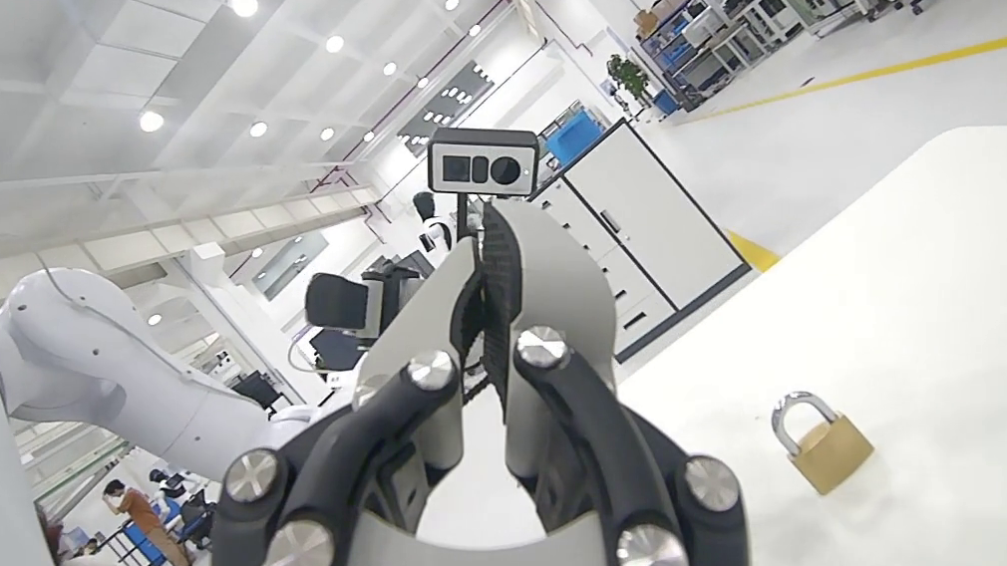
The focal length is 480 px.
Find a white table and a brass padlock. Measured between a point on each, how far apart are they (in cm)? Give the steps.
White table: at (964, 292), depth: about 31.2 cm
Brass padlock: at (822, 444), depth: about 27.8 cm
Gap across the image: about 15.7 cm
Depth gap = 31.2 - 27.8 = 3.4 cm
Straight-line distance = sqrt(gap across the image^2 + depth gap^2) = sqrt(15.7^2 + 3.4^2) = 16.1 cm
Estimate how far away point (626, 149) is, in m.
2.218
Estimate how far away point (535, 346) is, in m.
0.097
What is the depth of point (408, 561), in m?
0.067
